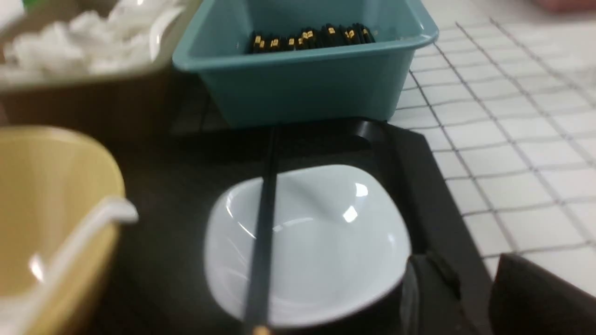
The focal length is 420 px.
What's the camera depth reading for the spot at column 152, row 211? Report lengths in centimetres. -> 35.2 centimetres
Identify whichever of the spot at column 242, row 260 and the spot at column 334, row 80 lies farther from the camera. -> The spot at column 334, row 80
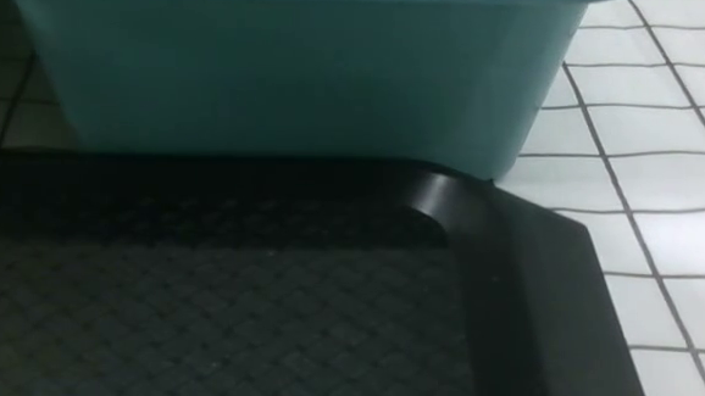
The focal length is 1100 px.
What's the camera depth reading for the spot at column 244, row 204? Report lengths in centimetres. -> 40.3 centimetres
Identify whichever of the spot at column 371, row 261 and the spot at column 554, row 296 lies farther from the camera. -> The spot at column 371, row 261
